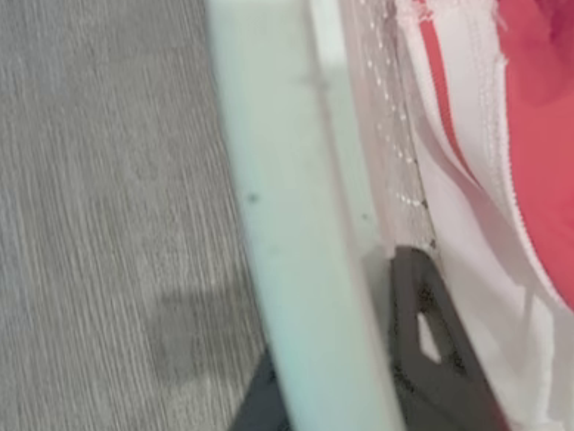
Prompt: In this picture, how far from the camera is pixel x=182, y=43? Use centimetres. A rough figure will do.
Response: 41 centimetres

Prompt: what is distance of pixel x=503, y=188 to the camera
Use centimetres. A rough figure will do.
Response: 15 centimetres

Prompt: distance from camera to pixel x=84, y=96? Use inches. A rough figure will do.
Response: 16 inches

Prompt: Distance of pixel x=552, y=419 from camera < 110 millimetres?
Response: Nope

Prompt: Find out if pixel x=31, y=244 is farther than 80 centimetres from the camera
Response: Nope

